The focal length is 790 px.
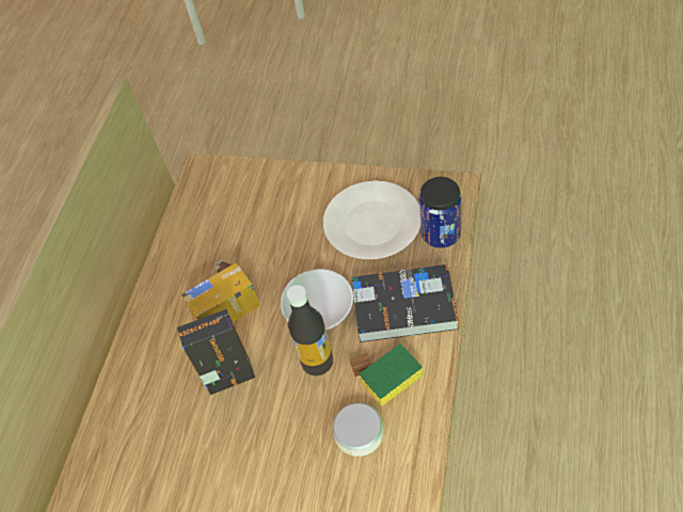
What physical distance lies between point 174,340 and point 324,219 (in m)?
0.380

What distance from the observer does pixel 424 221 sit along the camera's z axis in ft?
4.914

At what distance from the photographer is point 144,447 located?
1.381 meters

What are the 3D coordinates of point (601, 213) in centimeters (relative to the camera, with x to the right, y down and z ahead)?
(75.5, -12.2, 228.4)

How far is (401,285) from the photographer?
1.471 m

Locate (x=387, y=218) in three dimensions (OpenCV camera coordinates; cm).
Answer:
(9.4, -7.7, 160.0)

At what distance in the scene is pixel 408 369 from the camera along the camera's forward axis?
1.367 meters

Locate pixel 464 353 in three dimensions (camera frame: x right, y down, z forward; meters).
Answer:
(0.325, 0.257, 2.080)

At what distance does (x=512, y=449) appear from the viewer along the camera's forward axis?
1916 mm

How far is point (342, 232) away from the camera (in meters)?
1.589

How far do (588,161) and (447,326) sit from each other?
3.921 ft

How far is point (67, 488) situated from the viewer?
1355 mm

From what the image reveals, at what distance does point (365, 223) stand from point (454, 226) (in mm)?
195

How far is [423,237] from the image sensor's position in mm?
1551

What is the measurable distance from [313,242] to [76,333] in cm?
48.8

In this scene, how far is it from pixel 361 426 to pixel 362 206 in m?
0.493

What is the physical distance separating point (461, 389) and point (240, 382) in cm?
78.0

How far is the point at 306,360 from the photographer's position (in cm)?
137.3
